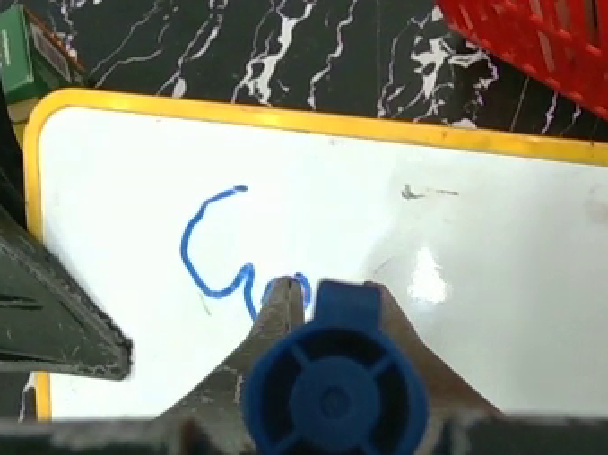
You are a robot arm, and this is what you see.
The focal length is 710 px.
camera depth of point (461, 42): 39 centimetres
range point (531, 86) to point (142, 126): 22 centimetres
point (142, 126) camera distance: 22 centimetres
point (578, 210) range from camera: 17 centimetres
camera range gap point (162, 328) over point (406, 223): 4 centimetres
